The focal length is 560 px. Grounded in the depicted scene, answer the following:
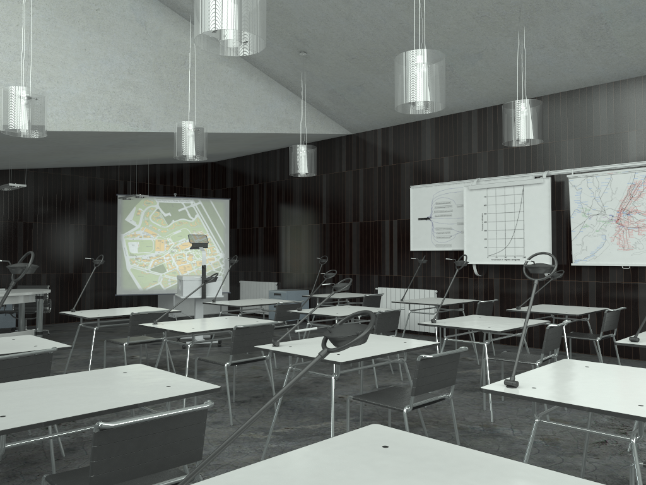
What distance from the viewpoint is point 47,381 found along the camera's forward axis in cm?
235

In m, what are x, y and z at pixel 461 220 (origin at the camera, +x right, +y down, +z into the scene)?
(1.96, -0.31, 7.92)

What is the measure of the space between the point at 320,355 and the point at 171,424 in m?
0.79

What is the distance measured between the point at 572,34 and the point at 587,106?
114 cm

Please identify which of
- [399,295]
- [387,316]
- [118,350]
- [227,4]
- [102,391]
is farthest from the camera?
[399,295]

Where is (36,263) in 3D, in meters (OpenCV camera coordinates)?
(-4.89, 0.36, 9.57)

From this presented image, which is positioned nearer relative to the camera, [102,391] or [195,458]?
[195,458]

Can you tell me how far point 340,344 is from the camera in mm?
1281

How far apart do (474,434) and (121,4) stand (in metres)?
6.04

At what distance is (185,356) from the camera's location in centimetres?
660

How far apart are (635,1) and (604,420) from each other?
13.1 feet

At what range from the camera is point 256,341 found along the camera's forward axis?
4092mm

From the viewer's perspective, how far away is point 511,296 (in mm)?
7419

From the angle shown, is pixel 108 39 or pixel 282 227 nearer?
pixel 108 39

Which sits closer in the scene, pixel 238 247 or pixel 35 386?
pixel 35 386

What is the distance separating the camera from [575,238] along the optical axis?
267 inches

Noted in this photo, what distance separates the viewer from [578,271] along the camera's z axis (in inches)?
269

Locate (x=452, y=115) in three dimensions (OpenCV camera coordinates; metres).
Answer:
(1.89, -1.84, 8.15)

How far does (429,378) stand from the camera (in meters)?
2.85

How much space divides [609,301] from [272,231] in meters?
6.13

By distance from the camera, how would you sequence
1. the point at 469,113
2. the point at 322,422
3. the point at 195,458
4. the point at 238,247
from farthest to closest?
the point at 238,247 → the point at 469,113 → the point at 322,422 → the point at 195,458

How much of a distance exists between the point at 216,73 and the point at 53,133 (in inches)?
91.9

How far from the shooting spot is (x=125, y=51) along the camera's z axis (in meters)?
6.60
